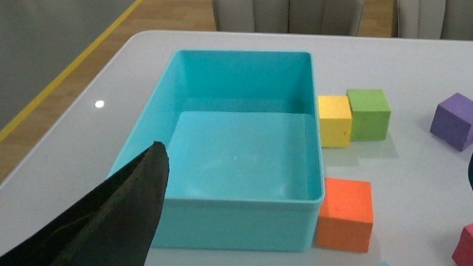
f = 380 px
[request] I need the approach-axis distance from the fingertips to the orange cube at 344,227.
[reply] 20.2 cm
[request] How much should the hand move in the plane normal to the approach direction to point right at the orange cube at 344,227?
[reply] right by 6.1 cm, down by 28.3 cm
